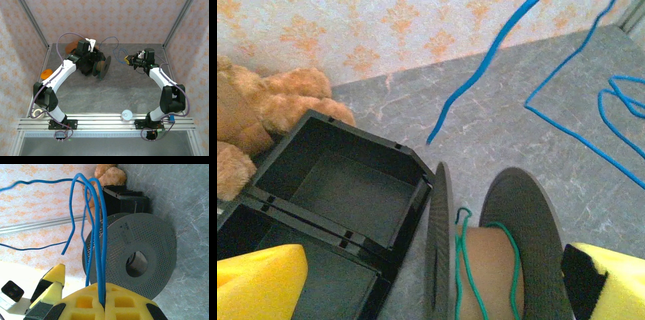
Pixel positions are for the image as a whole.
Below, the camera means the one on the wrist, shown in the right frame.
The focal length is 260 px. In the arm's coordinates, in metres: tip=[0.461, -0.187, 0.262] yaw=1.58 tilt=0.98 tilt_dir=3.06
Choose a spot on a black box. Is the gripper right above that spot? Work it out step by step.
Black box: at (350, 186)
Where the gripper would land: (406, 295)
Offset right in the picture ≈ -0.081 m
Offset up in the picture ≈ 0.134 m
Picture right, in the arm's axes = (cos(yaw), sin(yaw)) = (cos(1.58), sin(1.58)) = (-0.009, 1.000)
Picture up, in the arm's axes = (-sin(yaw), cos(yaw)) = (-1.000, -0.009)
Move = offset right · picture right + offset up · picture up = -0.081 · (-0.009, 1.000) + 0.134 · (-1.000, -0.009) = (-0.133, -0.082) m
Target = tip + move = (0.461, -0.187) + (-0.133, -0.082) = (0.328, -0.269) m
Length of the move = √((-0.133)² + (-0.082)²) = 0.156 m
Lined up (within 0.02 m)? 0.156 ≥ 0.02, so no
